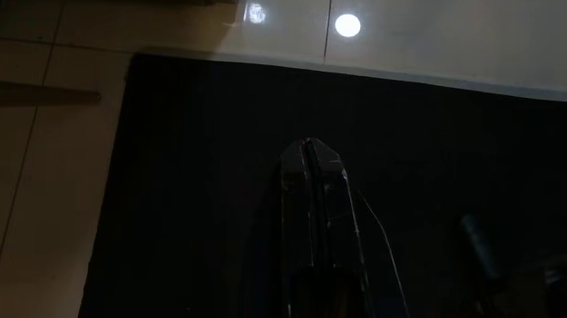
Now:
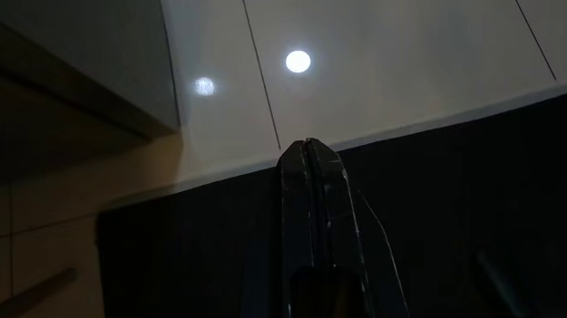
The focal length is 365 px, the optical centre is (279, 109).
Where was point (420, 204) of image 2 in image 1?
[438, 156]
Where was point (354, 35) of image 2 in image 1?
out of view
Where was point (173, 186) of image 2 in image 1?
[212, 53]
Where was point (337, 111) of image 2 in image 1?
[391, 43]
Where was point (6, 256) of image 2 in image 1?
[44, 62]
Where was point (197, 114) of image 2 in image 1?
out of view
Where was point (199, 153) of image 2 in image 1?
[246, 33]
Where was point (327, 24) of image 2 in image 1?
out of view
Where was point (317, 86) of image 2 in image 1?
[381, 12]
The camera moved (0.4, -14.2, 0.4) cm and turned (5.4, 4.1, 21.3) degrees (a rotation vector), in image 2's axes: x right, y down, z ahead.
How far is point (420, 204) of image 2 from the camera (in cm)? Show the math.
In image 1: (438, 156)
Lens distortion: small
Without the rotation = (438, 156) rotated by (-5.4, -4.1, -21.3) degrees = (422, 133)
Disparity in y = 133 − 204 = -71 px
Pixels from centre = 133 − 109 = 24 px
Depth = (focal length × move down − pixels from centre × move ahead) ÷ disparity = (365 × (-14.2) − 24 × 0.4) ÷ (-71) = (-5183 − 9.6) ÷ (-71) = -5192.6 ÷ (-71) = 73.1 cm
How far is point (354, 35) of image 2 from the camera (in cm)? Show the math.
In image 1: out of view, so can't triangulate
Depth by eye ≈ 84.9 cm
